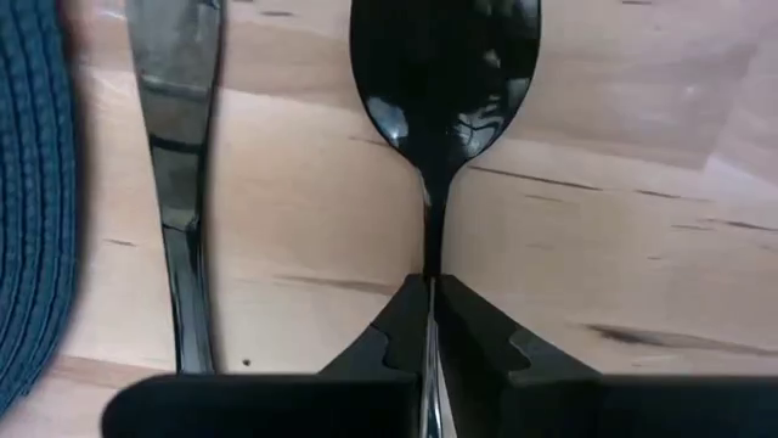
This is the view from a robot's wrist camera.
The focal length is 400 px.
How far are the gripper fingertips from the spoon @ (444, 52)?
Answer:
6.0 cm
